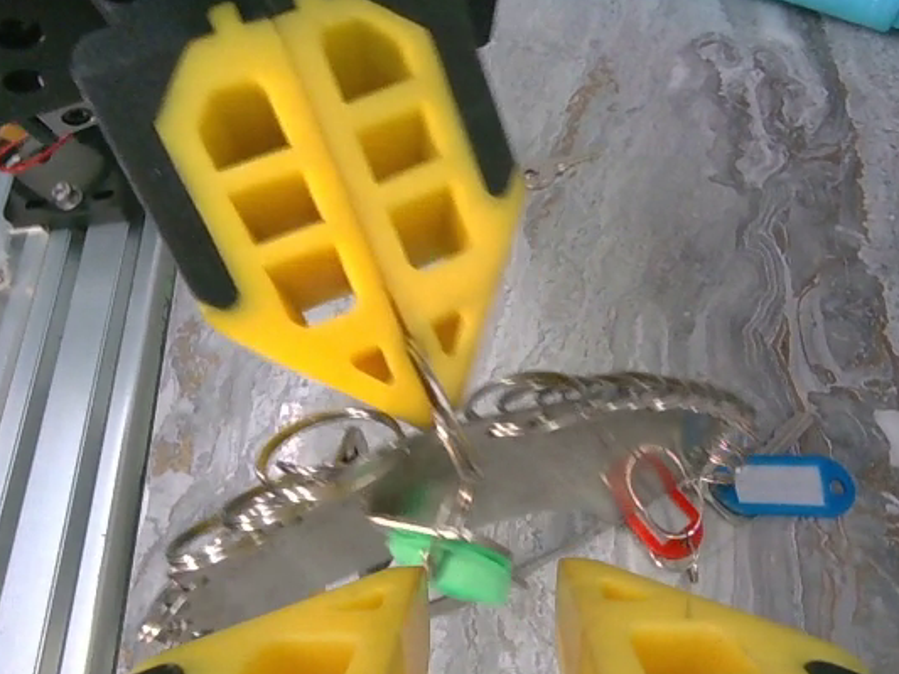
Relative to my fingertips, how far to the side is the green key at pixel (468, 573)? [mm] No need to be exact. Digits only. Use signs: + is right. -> -4
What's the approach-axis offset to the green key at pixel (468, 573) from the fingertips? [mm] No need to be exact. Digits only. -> 14
